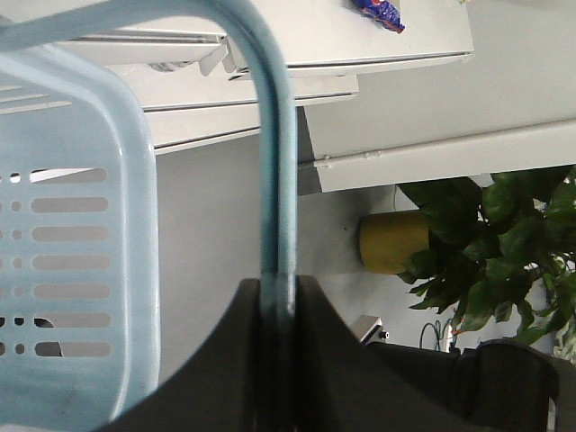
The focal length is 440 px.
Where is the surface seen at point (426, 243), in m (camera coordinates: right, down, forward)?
(0.536, 0.168, 1.618)

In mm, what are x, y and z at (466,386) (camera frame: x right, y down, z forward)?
(164, 166, 391)

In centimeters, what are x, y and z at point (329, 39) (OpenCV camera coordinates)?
(6.1, -18.8, 52.7)

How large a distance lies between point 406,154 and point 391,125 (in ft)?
0.31

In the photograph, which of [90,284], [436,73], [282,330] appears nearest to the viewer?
[282,330]

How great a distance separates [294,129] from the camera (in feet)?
0.34

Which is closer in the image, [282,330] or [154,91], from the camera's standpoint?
[282,330]

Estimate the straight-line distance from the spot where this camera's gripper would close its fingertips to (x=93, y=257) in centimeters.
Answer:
17.6

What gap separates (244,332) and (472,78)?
1.22 meters

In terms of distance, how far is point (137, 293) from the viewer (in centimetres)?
25.7

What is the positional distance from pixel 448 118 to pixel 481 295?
2.077ft

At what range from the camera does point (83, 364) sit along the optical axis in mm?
265

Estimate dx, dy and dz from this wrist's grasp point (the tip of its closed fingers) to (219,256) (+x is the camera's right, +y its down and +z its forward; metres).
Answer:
(-0.172, 0.140, 1.163)

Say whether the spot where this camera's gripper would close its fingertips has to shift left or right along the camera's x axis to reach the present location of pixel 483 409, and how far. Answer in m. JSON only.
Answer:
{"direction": "right", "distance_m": 0.170}

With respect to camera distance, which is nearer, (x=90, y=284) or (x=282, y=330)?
(x=282, y=330)

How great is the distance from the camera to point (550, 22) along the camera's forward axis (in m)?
1.03

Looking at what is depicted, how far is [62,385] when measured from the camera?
0.27 m

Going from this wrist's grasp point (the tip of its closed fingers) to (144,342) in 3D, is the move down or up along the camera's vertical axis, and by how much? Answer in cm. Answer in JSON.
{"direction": "down", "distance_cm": 5.4}

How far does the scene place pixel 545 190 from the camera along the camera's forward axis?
1.36 m

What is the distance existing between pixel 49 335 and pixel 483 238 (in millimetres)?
1405

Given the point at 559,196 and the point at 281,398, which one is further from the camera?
the point at 559,196

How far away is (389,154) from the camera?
133.8 cm

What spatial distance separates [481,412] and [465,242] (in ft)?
4.07

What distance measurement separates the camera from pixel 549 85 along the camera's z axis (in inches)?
42.08

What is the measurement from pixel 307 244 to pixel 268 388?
1.54m

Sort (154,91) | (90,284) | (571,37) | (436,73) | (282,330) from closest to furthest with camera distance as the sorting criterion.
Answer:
(282,330), (90,284), (154,91), (571,37), (436,73)

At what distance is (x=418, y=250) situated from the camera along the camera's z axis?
1634mm
